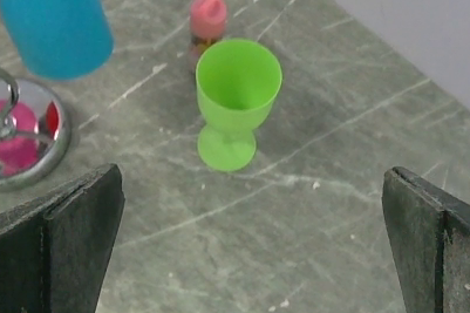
**Question:** How far does the hand have to reach forward to get level with the cup located at (239, 74)? Round it. Use a full sentence.
**Answer:** Looking down the gripper's axis, the fingertips are behind the cup located at (239, 74) by 27 cm.

**Question:** What's the horizontal offset of the cup located at (239, 74) from the tool tip in this view? Round it. Use a full sentence.
**Answer:** The lateral shift required before the jaws line up with the cup located at (239, 74) is 3 cm left.

**Question:** Along the direction of approach, how far does the small pink-capped bottle lie ahead of the tips? Round it. Use a full sentence.
**Answer:** The forward distance from the fingertips along the gripper's pointing direction to the small pink-capped bottle is 34 cm.

**Question:** The small pink-capped bottle, left or right of the fingertips, and how much? Round it. Use a full sentence.
**Answer:** Taken left-right from the claw, the small pink-capped bottle is located 7 cm left.

